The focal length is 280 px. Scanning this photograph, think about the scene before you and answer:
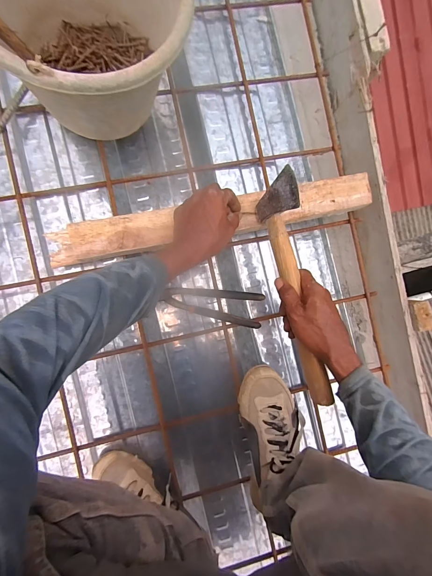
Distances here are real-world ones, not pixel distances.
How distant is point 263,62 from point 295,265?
0.51 metres

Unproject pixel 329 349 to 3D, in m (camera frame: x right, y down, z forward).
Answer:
(0.150, 0.081, 0.371)

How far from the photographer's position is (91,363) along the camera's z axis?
1.664 feet

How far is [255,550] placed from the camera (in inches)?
22.56

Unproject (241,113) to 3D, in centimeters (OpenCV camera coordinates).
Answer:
(5.2, -35.2, 56.6)

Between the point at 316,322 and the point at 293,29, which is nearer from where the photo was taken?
the point at 316,322

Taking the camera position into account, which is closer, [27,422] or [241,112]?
[27,422]

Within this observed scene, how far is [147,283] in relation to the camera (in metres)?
0.33

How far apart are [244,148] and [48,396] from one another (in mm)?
526

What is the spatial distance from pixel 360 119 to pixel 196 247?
446 millimetres

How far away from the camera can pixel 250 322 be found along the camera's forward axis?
0.48m

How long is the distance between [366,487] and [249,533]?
1.586ft

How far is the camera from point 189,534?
39.7cm

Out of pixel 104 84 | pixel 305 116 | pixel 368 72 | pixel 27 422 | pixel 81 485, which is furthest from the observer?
pixel 305 116

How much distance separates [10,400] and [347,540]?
257 millimetres

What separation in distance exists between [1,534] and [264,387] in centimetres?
40.3

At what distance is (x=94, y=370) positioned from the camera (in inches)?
19.98

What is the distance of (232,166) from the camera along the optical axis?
1.773 feet

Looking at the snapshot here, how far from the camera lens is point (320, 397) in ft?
1.37

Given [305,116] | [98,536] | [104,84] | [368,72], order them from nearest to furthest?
[98,536], [104,84], [368,72], [305,116]

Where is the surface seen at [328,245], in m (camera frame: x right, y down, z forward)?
(0.247, -0.093, 0.615)

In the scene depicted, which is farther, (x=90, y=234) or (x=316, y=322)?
(x=90, y=234)

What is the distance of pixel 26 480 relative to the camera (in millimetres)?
171
